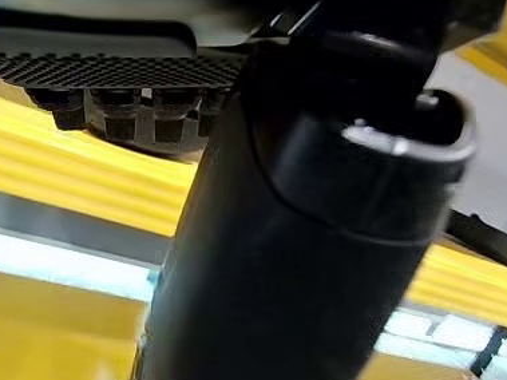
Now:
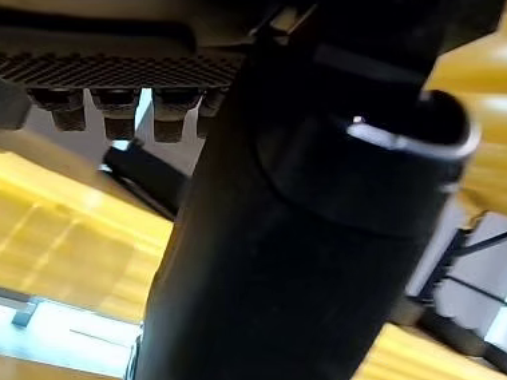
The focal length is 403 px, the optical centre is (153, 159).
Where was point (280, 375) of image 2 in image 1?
on the gripper
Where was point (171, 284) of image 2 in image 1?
on the gripper
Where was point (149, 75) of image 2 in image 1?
on the gripper
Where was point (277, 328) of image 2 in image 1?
on the gripper
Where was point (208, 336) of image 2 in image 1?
on the gripper
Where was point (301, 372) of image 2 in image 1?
on the gripper
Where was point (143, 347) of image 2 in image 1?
on the gripper
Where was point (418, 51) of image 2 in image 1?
on the gripper
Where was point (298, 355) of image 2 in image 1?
on the gripper
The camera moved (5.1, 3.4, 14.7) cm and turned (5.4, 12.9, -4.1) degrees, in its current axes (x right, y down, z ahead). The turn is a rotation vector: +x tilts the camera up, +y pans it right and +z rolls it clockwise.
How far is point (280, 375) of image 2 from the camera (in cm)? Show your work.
Same point in image 1: it moves with the camera, so can't triangulate
Estimated depth ≈ 6.2 cm
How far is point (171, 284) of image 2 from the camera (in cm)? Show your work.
Same point in image 1: it moves with the camera, so can't triangulate
Estimated depth ≈ 7.3 cm
